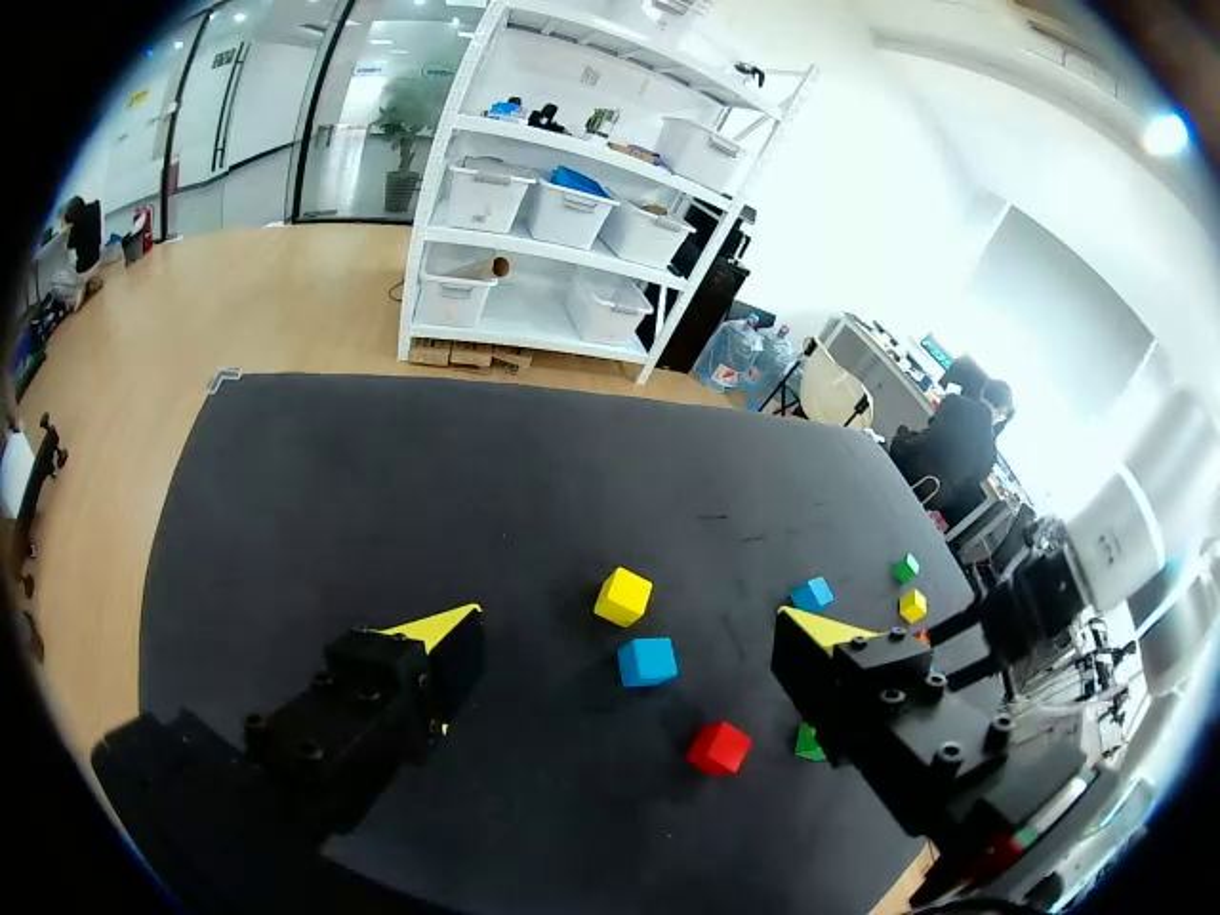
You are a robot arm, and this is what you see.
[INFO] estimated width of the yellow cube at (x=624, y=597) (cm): 3.6
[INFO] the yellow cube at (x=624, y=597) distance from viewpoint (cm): 27.7
